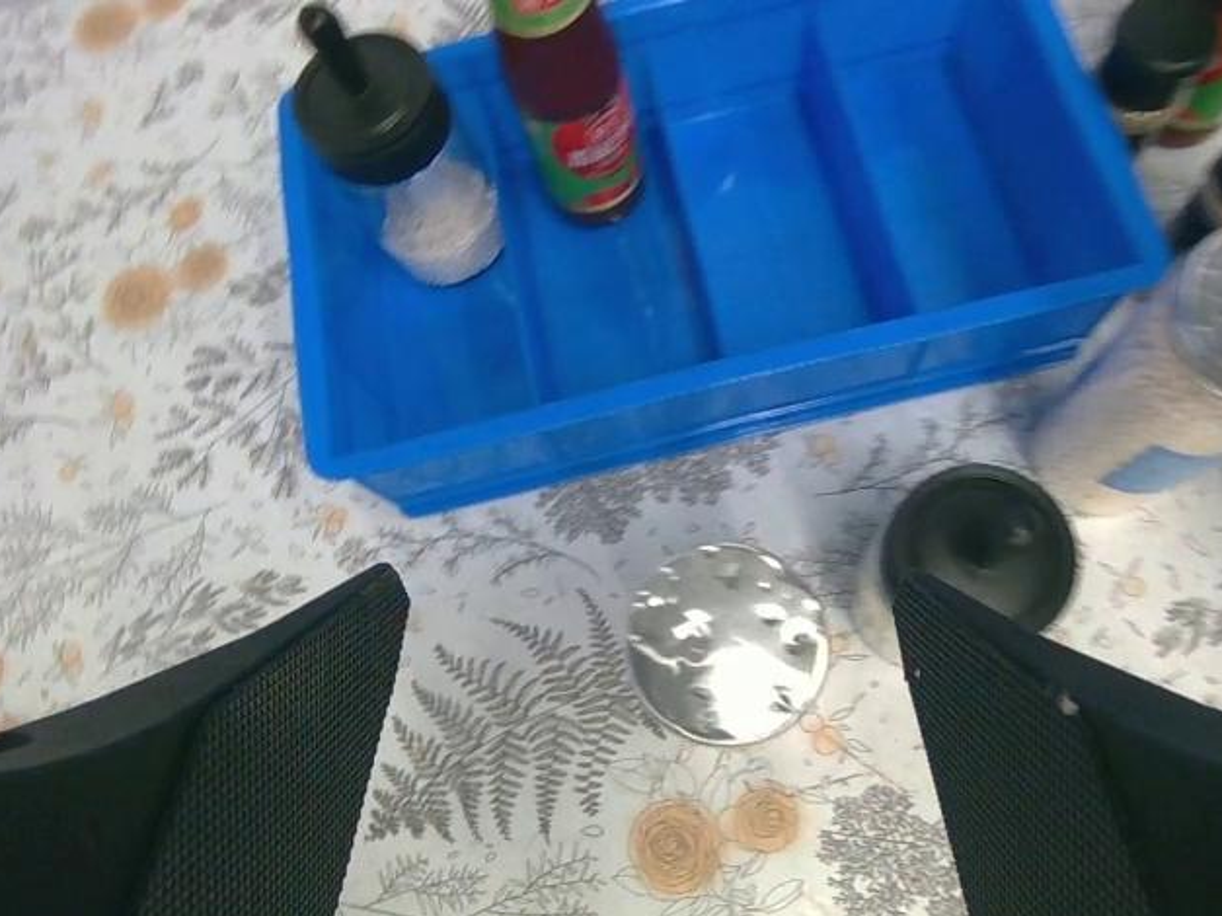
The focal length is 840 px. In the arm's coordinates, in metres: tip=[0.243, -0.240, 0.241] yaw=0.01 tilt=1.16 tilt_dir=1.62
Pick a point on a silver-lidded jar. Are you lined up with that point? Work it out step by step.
Silver-lidded jar: at (729, 640)
Where the gripper would land if it went straight down: (685, 631)
Error right in the image ≈ 0.012 m
Error up in the image ≈ -0.002 m
Image right, in the arm's axes = (cos(yaw), sin(yaw)) = (cos(0.01), sin(0.01)) = (1.000, 0.010)
Image up, in the arm's axes = (-sin(yaw), cos(yaw)) = (-0.010, 1.000)
Move = error right × image right + error up × image up = 0.012 × (1.000, 0.010) + (-0.002) × (-0.010, 1.000) = (0.012, -0.002) m
New position = tip + move = (0.243, -0.240) + (0.012, -0.002) = (0.255, -0.242) m
Distance to move = √(0.012² + (-0.002)²) = 0.012 m
Lined up (within 0.02 m)? 0.012 < 0.02, so yes
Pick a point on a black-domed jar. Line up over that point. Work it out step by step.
Black-domed jar: at (398, 154)
Where the gripper would land if it went straight down: (685, 631)
Error right in the image ≈ -0.122 m
Error up in the image ≈ 0.201 m
Image right, in the arm's axes = (cos(yaw), sin(yaw)) = (cos(0.01), sin(0.01)) = (1.000, 0.010)
Image up, in the arm's axes = (-sin(yaw), cos(yaw)) = (-0.010, 1.000)
Move = error right × image right + error up × image up = -0.122 × (1.000, 0.010) + 0.201 × (-0.010, 1.000) = (-0.124, 0.200) m
New position = tip + move = (0.243, -0.240) + (-0.124, 0.200) = (0.119, -0.040) m
Distance to move = √((-0.124)² + 0.200²) = 0.235 m
Already lined up (within 0.02 m)? 0.235 ≥ 0.02, so no
